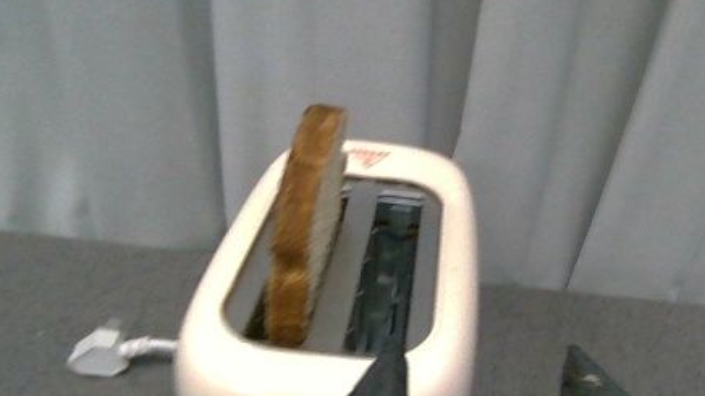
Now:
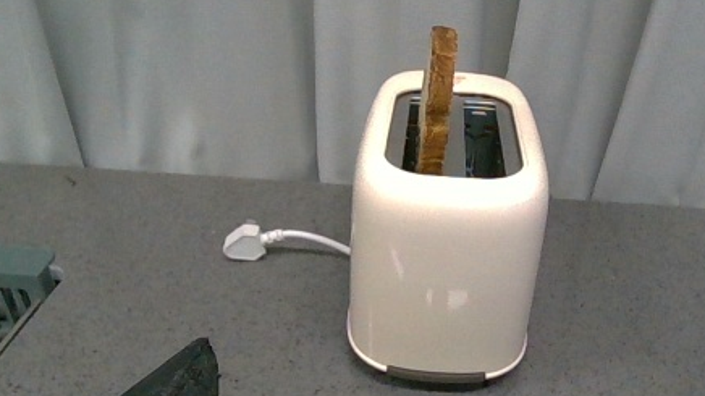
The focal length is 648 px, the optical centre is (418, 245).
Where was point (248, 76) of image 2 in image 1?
[135, 124]
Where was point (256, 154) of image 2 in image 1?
[152, 216]
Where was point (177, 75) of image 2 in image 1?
[47, 117]
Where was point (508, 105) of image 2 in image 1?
[439, 202]
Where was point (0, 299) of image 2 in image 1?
out of view
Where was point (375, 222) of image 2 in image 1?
out of view
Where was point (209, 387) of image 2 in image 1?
on the gripper
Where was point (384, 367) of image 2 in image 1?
out of view
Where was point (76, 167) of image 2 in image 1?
out of view
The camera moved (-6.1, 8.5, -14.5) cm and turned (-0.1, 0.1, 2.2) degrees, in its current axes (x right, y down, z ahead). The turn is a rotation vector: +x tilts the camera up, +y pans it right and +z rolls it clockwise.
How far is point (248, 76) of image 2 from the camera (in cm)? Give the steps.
Match in image 1: (135, 124)
Lens distortion: small
With the camera's turn undone = (135, 124) rotated by (0.1, -0.1, -2.2) degrees = (129, 134)
Disparity in x = 129 - 248 = -119 px
Pixels from centre = 129 - 418 = -289 px
Depth = (focal length * move right - pixels from centre * move ahead) / disparity = (648 * (-6.1) - (-289) * (-14.5)) / (-119) = (-3952.8 - 4190.5) / (-119) = -8143.3 / (-119) = 68.4 cm
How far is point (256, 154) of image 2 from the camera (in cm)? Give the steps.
Match in image 1: (152, 216)
Lens distortion: small
With the camera's turn undone = (152, 216) rotated by (0.1, -0.1, -2.2) degrees = (150, 225)
Disparity in x = 150 - 256 = -106 px
Pixels from centre = 150 - 418 = -268 px
Depth = (focal length * move right - pixels from centre * move ahead) / disparity = (648 * (-6.1) - (-268) * (-14.5)) / (-106) = (-3952.8 - 3886) / (-106) = -7838.8 / (-106) = 74.0 cm
